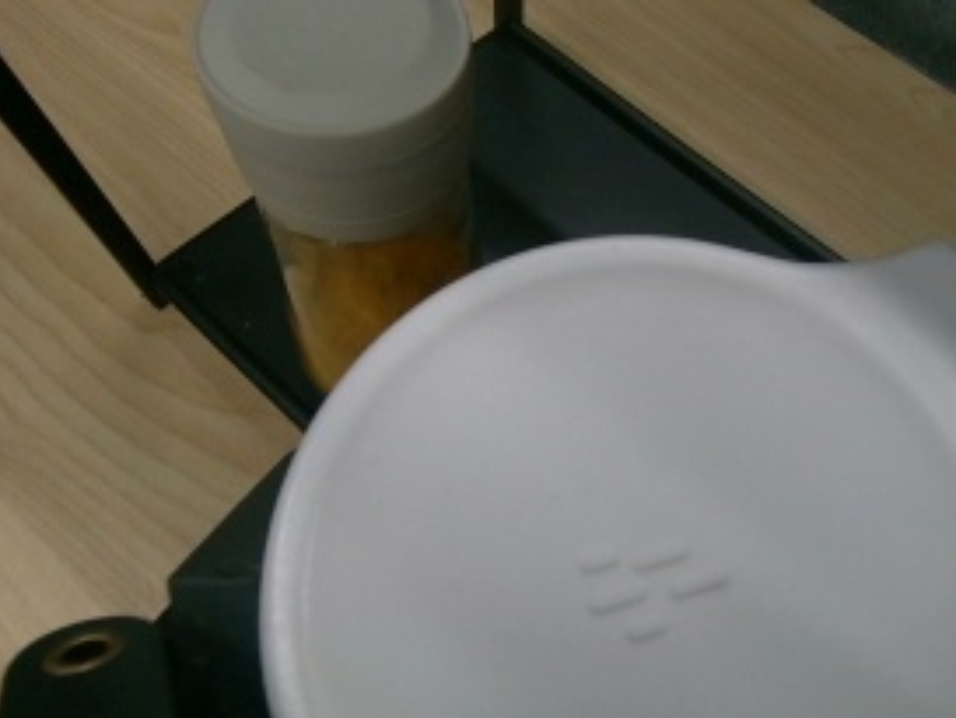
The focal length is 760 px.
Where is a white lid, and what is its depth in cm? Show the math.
Position in the image: (334, 75)
Endpoints: (218, 120), (467, 120)
Size in the image = 467 - 218 = 249 px
Real size ≈ 5.0 cm
Depth = focal length × real size / size in the image = 760 × 5.0 / 249 = 15.3 cm
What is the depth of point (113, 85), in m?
0.34
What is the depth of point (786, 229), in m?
0.32
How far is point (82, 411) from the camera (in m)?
0.28
